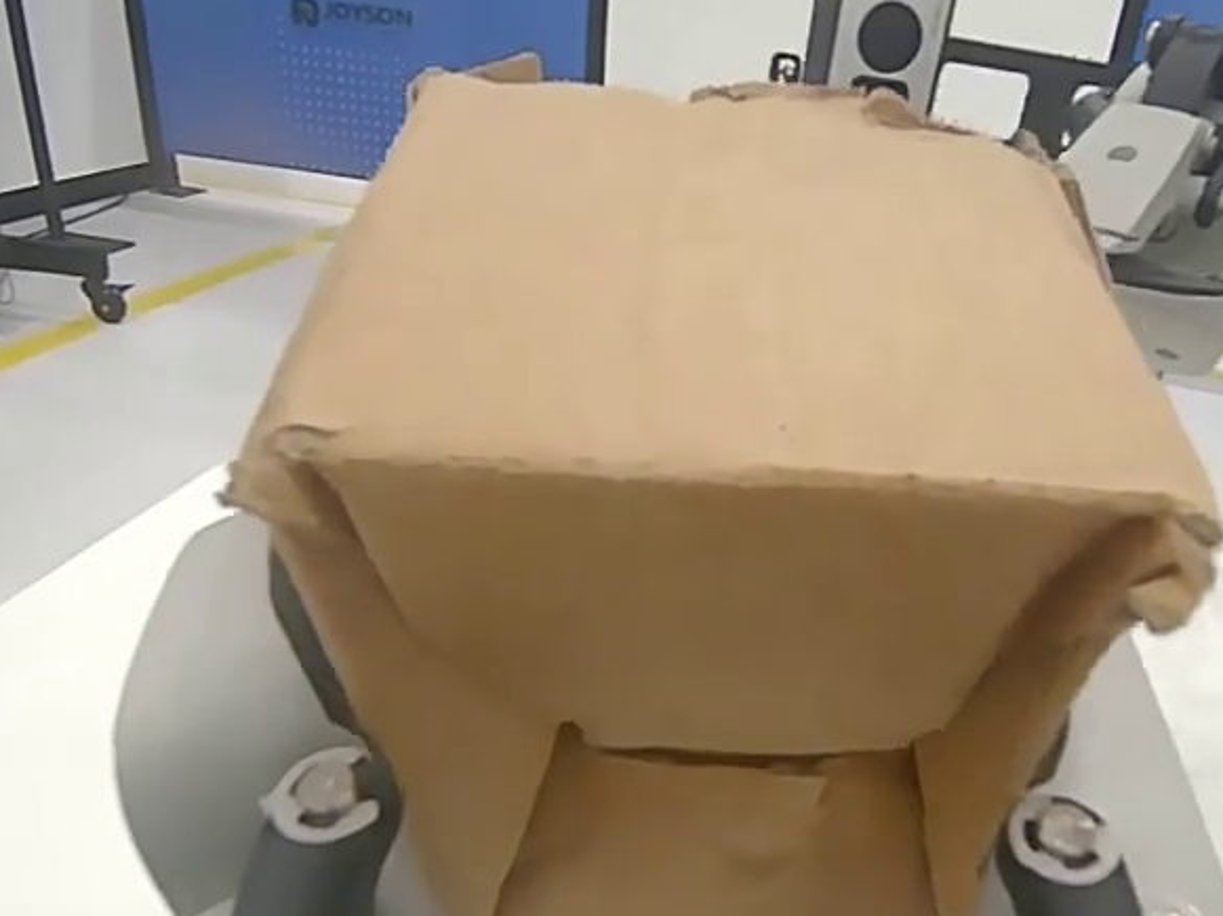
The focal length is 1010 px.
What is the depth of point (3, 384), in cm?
194.8
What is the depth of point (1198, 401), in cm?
263.6
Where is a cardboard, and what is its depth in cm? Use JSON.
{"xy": [712, 476], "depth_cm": 7.1}
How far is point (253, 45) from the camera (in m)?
3.043
